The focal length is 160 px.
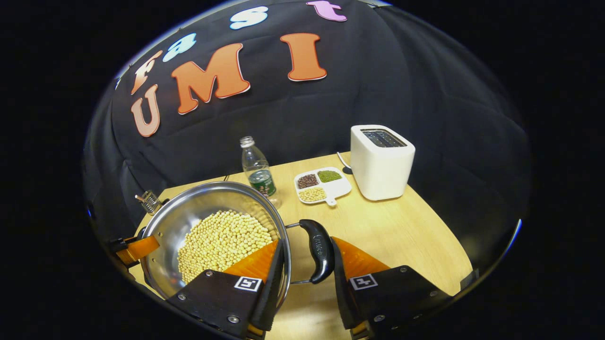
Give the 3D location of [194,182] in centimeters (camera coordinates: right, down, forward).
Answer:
(-59.3, 5.2, 67.2)

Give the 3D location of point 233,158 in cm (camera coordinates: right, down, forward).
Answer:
(-32.7, -7.8, 65.4)

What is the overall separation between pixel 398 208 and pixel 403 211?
1.8 cm

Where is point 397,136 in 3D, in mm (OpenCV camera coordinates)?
(254, -114, 339)

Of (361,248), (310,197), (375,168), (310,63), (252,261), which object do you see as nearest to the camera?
(252,261)

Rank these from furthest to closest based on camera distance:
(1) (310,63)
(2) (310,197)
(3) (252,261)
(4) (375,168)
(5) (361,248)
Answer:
(1) (310,63) → (2) (310,197) → (4) (375,168) → (5) (361,248) → (3) (252,261)

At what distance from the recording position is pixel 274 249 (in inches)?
4.54

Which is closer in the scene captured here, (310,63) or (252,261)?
(252,261)

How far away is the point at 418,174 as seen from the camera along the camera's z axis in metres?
0.643

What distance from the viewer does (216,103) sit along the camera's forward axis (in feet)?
1.611

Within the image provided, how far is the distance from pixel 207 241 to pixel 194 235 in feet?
0.124

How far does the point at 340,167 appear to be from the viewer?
54.0 cm

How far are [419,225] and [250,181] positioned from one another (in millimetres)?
417

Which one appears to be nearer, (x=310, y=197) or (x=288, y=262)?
(x=288, y=262)

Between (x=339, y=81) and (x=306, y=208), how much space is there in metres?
0.599

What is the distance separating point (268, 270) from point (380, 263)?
0.078 meters

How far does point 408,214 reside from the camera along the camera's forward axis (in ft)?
0.958

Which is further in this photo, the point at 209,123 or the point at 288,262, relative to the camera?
the point at 209,123

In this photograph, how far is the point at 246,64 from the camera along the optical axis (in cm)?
42.3

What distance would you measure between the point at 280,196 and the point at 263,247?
0.330 meters

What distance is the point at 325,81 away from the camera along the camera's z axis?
1.740 ft

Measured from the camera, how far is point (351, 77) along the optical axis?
0.523 metres

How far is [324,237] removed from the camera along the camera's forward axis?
0.127 m
